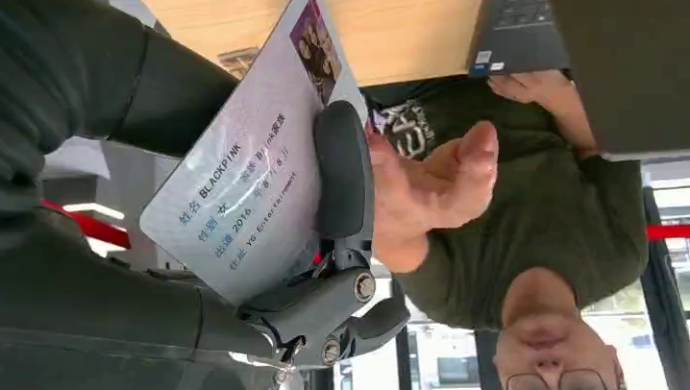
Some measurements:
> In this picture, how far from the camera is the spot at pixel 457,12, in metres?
Around 0.471 metres.
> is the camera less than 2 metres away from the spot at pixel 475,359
No.
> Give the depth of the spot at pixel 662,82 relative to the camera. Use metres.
0.251 metres from the camera.
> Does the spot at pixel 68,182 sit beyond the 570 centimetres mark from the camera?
No.
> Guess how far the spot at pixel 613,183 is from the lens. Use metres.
Roughly 0.729 metres.
